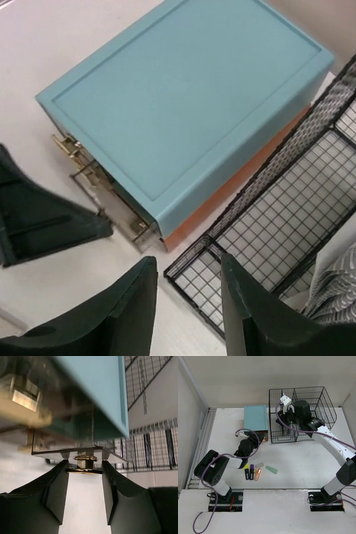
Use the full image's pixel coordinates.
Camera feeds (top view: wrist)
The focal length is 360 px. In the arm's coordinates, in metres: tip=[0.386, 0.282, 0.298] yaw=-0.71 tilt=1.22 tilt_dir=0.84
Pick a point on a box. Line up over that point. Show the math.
Box: at (190, 98)
Spot straight below the gripper: (185, 315)
Error right in the image ≈ 0.003 m
Error up in the image ≈ 0.174 m
Image right, in the arm's axes = (cos(yaw), sin(yaw)) = (cos(-0.71), sin(-0.71)) = (0.758, -0.652)
Image up, in the arm's axes = (-sin(yaw), cos(yaw)) = (0.652, 0.758)
Move = error right × image right + error up × image up = 0.003 × (0.758, -0.652) + 0.174 × (0.652, 0.758) = (0.116, 0.130) m
Goal = tip + move = (0.386, 0.282) + (0.116, 0.130) = (0.502, 0.412) m
Distance to move = √(0.116² + 0.130²) = 0.174 m
Already lined up (within 0.02 m)? 0.174 ≥ 0.02, so no
